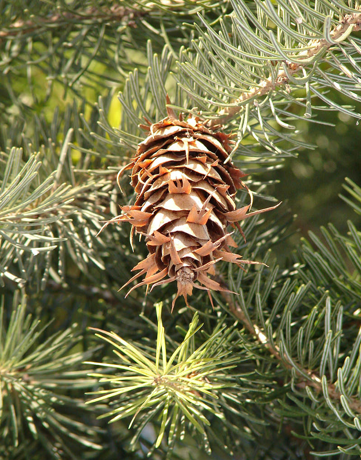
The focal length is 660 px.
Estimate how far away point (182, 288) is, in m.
0.222
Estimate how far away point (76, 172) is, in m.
0.290
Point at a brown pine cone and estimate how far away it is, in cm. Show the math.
Position in the image: (184, 205)
Endpoints: (180, 118), (187, 304)
Apparent span = √((187 - 180)² + (304 - 118)²) = 186 px
Real span ≈ 6.3 cm
Distance from the camera = focal length · real span / apparent span = 660 · 6.3 / 186 = 22.4 cm
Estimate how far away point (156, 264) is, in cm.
22.2
